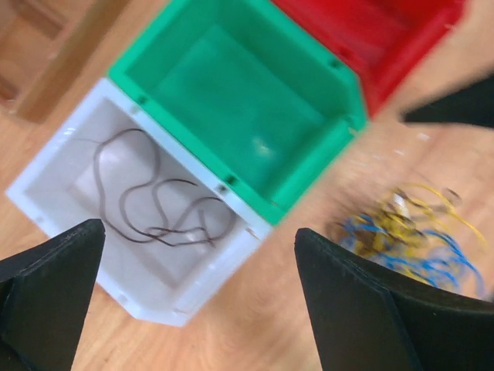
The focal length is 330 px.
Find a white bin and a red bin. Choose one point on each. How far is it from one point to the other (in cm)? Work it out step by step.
White bin: at (160, 278), depth ≈ 32.6 cm
Red bin: at (380, 34), depth ≈ 30.9 cm
Offset across the image ≈ 31.1 cm
Depth offset = 32.6 - 30.9 = 1.7 cm
Distance = √(offset across the image² + depth offset²) = √(31.1² + 1.7²) = 31.1 cm
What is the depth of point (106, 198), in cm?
32.9
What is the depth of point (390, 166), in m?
0.313
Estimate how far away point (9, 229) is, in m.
0.339
